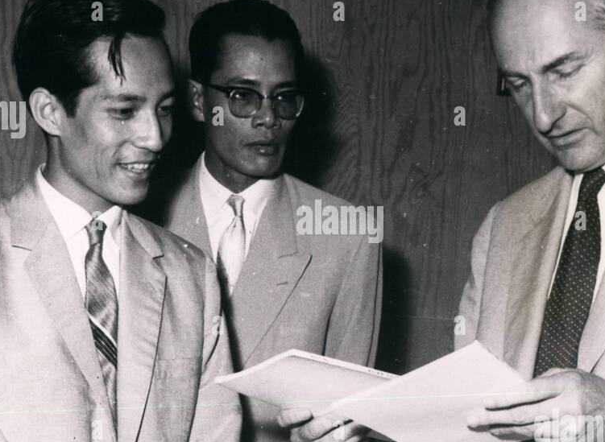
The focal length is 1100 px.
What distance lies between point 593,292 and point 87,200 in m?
0.88

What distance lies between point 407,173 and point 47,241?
653mm

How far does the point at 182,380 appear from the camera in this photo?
1.88 m

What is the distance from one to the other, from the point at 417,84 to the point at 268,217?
1.22ft

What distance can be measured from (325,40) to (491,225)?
45 cm

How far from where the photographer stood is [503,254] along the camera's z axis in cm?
196

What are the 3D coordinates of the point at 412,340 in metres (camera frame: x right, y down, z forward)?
(0.20, 0.22, 1.98)

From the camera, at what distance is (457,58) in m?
2.02

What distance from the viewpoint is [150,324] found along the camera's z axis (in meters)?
1.88

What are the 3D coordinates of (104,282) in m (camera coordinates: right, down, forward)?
(-0.34, 0.11, 1.88)

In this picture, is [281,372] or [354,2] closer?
[281,372]

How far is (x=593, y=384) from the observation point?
1.73 meters

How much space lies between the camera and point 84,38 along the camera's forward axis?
1.90m

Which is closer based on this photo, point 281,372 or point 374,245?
point 281,372

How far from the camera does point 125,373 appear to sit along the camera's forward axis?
6.05ft

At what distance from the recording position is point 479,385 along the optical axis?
5.40 ft

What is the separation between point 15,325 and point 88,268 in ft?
0.50

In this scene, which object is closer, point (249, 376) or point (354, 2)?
point (249, 376)

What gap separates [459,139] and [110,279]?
0.68 metres

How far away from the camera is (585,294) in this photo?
1.86m

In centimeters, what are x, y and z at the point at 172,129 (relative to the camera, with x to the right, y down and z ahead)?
(-23, -16, 193)
